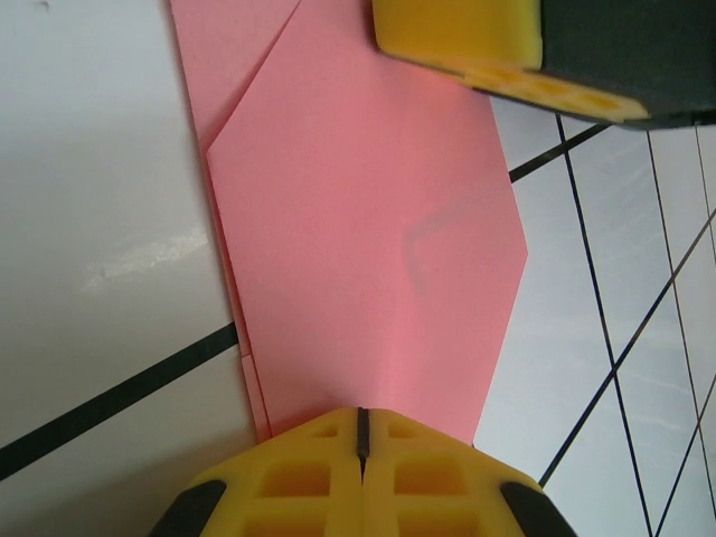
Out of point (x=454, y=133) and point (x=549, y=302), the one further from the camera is point (x=549, y=302).
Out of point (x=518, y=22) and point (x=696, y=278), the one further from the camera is point (x=696, y=278).
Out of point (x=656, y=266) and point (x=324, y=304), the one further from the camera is point (x=656, y=266).
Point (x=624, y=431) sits 20 centimetres from the camera.
